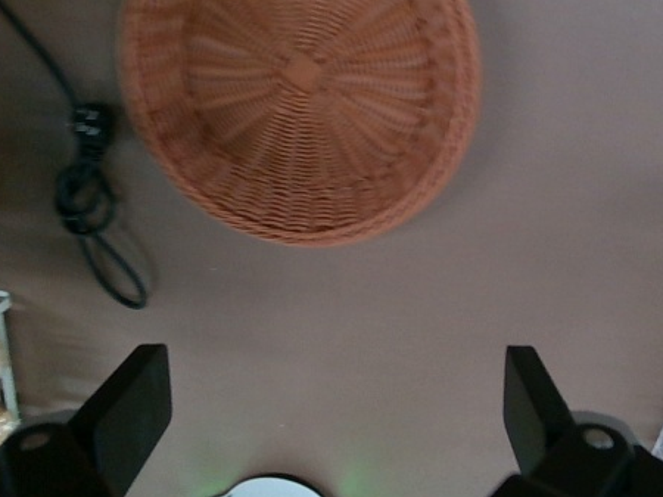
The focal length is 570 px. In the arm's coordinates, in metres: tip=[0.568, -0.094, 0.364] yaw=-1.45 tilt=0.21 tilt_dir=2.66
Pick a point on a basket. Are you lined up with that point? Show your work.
Basket: at (302, 71)
Where the gripper would land: (415, 98)
Offset right in the image ≈ -0.097 m
Offset up in the image ≈ 0.022 m
Image right, in the arm's axes = (cos(yaw), sin(yaw)) = (cos(-1.45), sin(-1.45)) = (0.121, -0.993)
Image up, in the arm's axes = (-sin(yaw), cos(yaw)) = (0.993, 0.121)
Move = offset right · image right + offset up · image up = -0.097 · (0.121, -0.993) + 0.022 · (0.993, 0.121) = (0.010, 0.099) m
New position = tip + move = (0.568, -0.094) + (0.010, 0.099) = (0.578, 0.005) m
Length of the move = √(0.010² + 0.099²) = 0.100 m
Lined up (within 0.02 m)? 0.100 ≥ 0.02, so no
